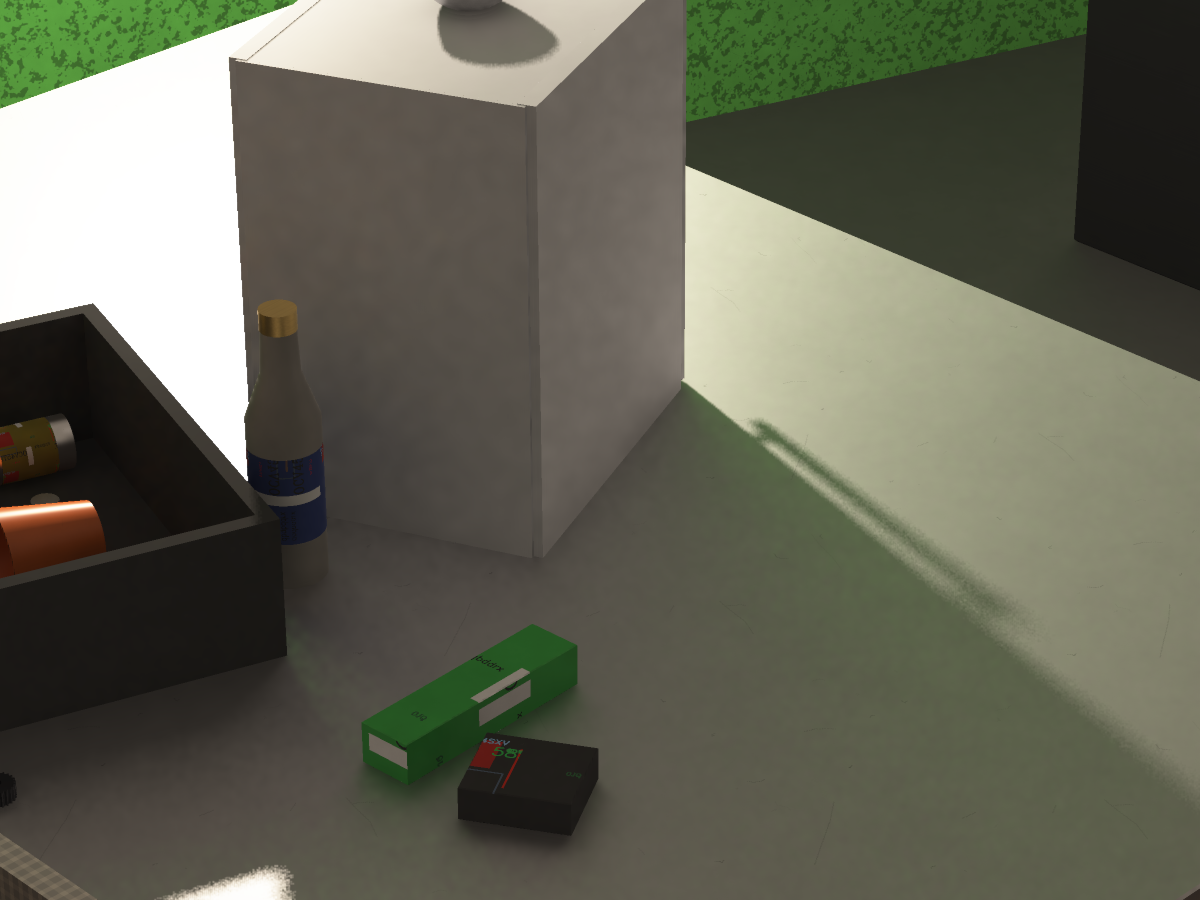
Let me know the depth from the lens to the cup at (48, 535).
The camera is 2.93 meters from the cup at (48, 535).

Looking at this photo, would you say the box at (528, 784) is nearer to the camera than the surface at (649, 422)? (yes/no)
yes

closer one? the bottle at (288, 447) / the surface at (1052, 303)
That's the bottle at (288, 447).

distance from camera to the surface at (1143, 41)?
Somewhere near 5.18 meters.

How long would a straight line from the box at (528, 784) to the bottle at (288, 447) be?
approx 0.38 meters

